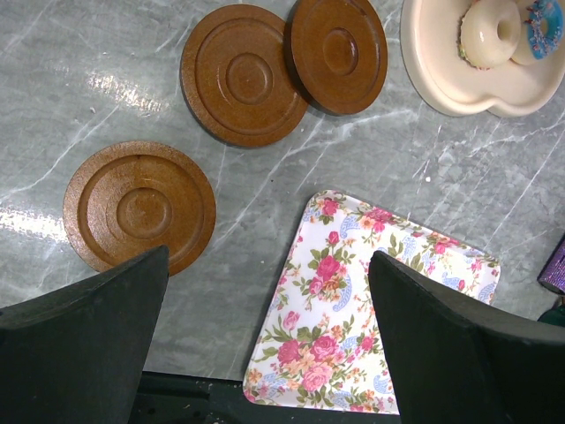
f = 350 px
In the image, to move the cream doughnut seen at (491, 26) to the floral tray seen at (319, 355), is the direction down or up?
Down.
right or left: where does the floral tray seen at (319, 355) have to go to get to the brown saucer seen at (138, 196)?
Left.
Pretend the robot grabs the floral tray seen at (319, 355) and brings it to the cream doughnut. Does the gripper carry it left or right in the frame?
Right.
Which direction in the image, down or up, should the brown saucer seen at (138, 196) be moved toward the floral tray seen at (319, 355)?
Down.
